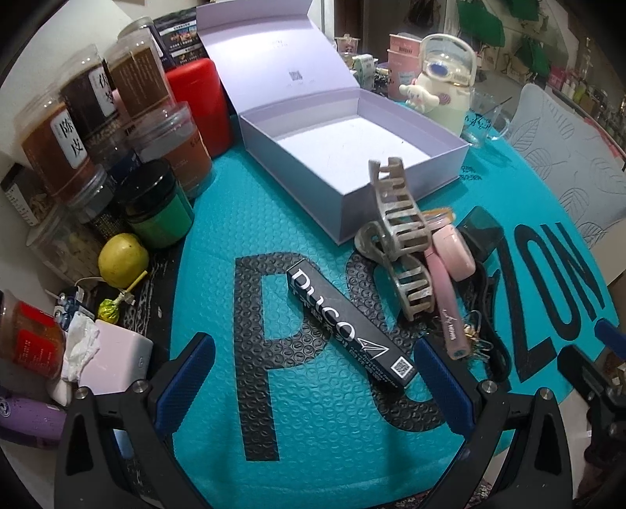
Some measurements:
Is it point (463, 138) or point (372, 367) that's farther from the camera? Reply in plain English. It's point (463, 138).
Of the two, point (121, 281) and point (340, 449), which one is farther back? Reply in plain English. Point (121, 281), I'd say.
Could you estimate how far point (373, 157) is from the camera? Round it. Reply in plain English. It's 29 centimetres away.
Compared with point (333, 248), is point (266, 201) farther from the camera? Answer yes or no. yes
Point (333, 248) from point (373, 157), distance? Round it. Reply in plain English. That's roughly 16 centimetres.
